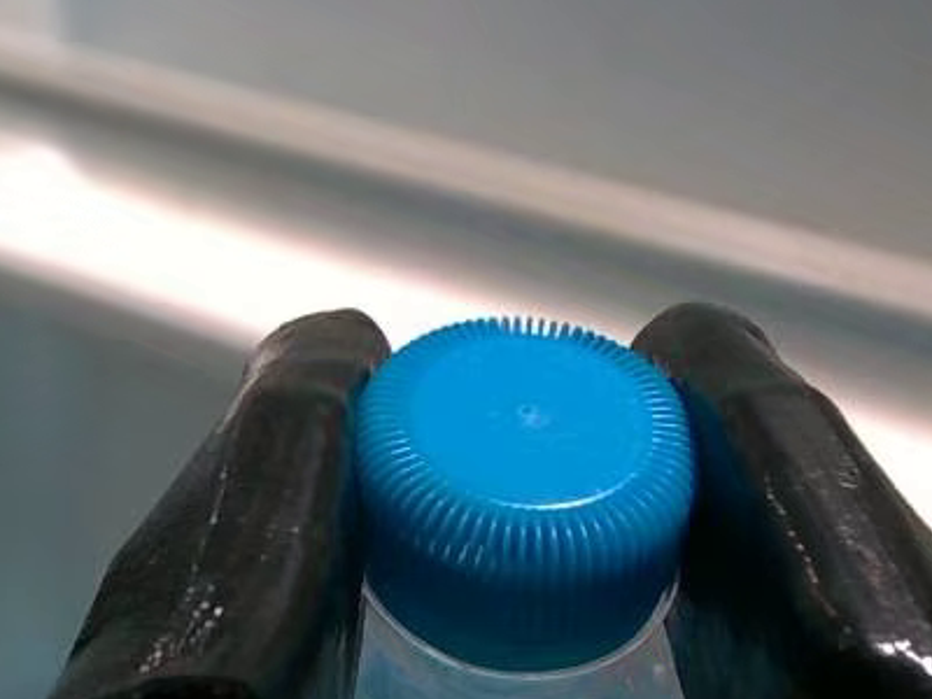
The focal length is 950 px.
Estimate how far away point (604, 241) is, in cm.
18.0
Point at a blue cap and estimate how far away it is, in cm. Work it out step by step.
Location: (525, 453)
Edge pixels: (525, 320), (525, 669)
Size in the image = 669 - 320 = 349 px
Real size ~ 3.0 cm
Distance from the camera = focal length * real size / size in the image = 950 * 3.0 / 349 = 8.2 cm
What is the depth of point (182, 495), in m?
0.07
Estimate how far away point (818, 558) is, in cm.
6.1
